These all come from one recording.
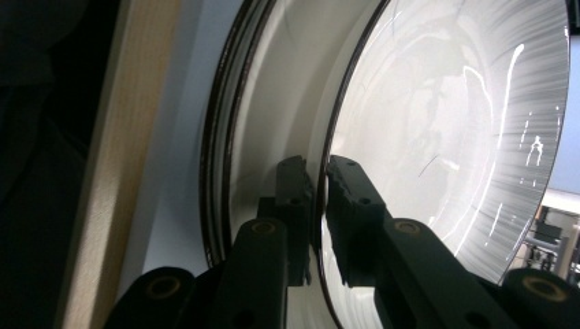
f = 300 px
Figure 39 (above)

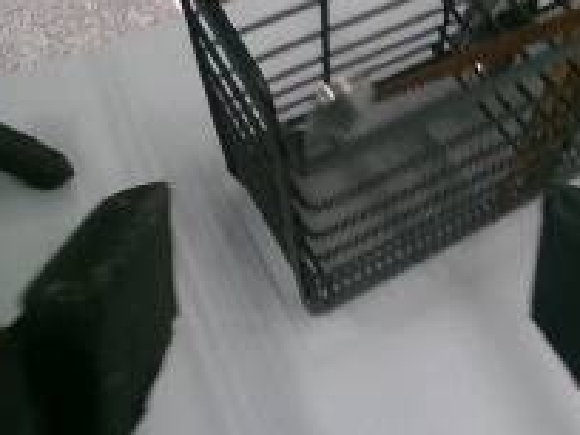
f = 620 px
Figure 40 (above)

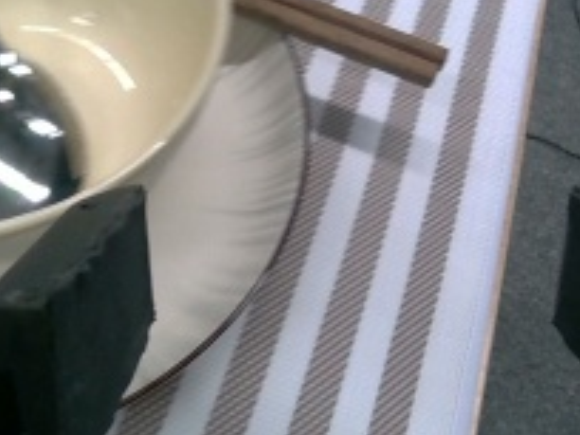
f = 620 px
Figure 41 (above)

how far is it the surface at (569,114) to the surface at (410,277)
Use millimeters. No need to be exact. 1009 mm
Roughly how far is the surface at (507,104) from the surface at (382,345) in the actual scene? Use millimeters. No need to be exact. 113 mm
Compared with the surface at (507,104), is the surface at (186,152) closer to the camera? Yes
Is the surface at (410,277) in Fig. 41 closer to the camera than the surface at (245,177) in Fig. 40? Yes
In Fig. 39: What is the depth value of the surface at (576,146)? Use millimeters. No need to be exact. 939 mm
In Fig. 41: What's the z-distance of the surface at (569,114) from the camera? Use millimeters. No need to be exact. 1082 mm
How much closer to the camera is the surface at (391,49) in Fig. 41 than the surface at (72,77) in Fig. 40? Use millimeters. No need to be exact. 121 mm
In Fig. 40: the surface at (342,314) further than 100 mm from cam Yes
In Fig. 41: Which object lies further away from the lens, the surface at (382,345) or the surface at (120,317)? The surface at (382,345)
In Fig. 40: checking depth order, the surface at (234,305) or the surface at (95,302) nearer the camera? The surface at (95,302)
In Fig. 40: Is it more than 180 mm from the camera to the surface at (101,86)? Yes
